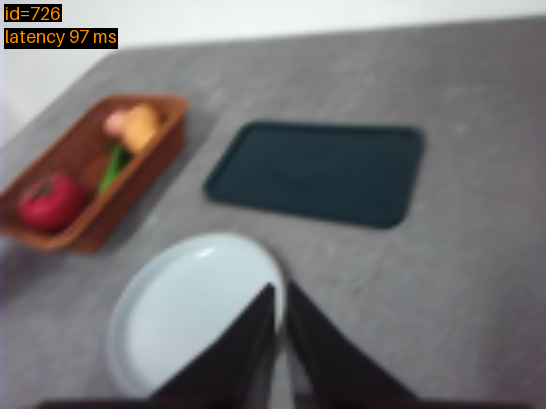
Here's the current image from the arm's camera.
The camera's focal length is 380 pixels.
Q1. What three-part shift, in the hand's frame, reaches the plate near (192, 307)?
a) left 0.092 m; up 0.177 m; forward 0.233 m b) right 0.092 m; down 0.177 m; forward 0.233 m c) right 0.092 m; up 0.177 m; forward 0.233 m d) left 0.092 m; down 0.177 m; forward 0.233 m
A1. d

